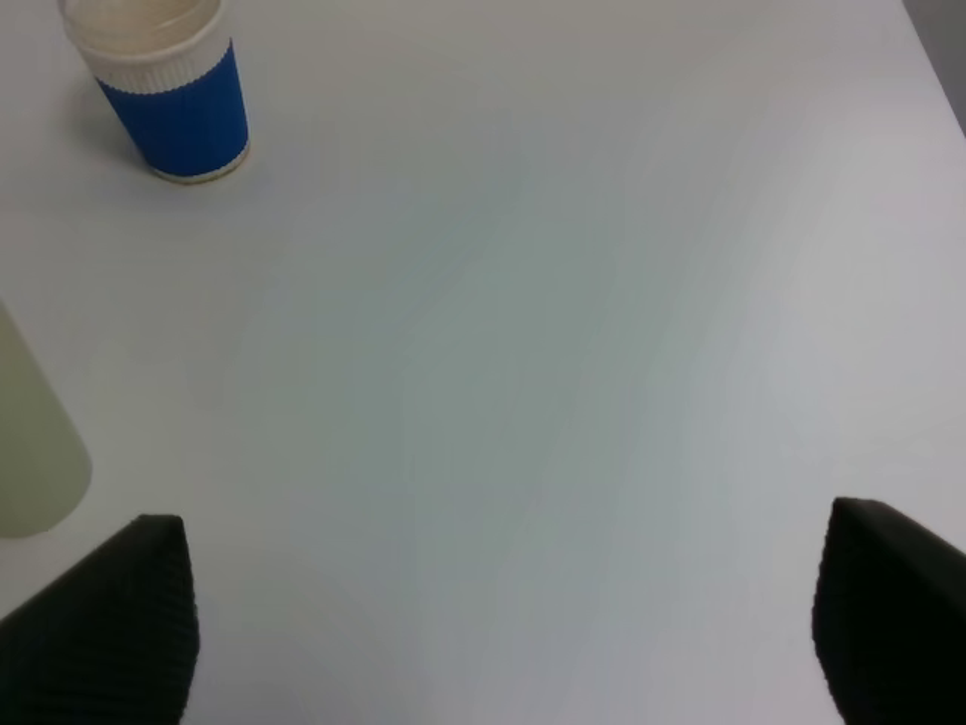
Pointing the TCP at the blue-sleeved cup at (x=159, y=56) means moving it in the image up.
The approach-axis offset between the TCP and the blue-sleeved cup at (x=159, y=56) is 33.5cm.
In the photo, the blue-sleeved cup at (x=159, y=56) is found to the left of the gripper.
